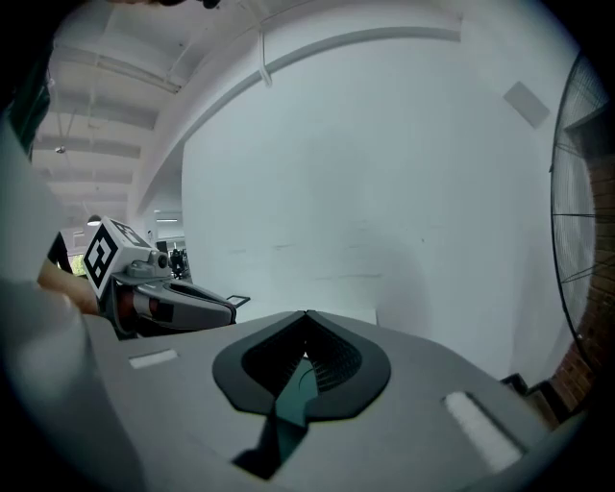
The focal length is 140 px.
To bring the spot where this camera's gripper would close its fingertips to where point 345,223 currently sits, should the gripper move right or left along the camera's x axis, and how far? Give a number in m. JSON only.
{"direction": "right", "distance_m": 0.139}

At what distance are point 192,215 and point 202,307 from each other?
3.837ft

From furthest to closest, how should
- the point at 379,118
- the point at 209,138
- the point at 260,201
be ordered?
the point at 209,138 → the point at 260,201 → the point at 379,118

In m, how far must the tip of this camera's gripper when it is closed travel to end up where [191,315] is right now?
0.112

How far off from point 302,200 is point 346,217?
19.0 cm

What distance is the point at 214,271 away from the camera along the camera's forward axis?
2.841ft

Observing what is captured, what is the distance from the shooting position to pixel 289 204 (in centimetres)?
59.4

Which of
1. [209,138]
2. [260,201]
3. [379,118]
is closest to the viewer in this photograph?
[379,118]

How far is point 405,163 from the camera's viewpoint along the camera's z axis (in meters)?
0.412

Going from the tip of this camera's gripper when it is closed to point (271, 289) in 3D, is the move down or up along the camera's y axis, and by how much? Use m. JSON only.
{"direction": "down", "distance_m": 0.182}

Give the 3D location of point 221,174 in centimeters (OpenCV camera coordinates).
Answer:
(-52.8, -40.7, 75.3)

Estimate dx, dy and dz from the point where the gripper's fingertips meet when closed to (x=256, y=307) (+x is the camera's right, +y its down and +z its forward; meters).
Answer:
(-0.255, 0.274, 0.551)

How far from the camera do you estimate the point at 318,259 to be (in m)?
0.570

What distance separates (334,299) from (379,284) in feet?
0.602

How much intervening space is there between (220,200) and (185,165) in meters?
0.734

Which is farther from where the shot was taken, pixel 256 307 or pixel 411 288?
pixel 256 307

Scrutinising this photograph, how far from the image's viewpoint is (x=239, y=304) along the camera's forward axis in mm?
688

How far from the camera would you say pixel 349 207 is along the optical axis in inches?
19.87

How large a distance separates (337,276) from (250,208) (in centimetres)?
51.9

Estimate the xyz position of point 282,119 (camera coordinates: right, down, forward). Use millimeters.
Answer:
(-129, -580, 564)

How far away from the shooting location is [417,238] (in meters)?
0.427

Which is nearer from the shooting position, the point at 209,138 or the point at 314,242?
the point at 314,242

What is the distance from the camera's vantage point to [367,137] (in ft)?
1.467

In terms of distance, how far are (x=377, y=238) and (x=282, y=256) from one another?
0.391 meters

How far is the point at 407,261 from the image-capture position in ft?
1.462

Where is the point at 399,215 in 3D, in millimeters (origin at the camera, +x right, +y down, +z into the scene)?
(306, -88, 443)

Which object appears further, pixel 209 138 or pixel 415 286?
pixel 209 138
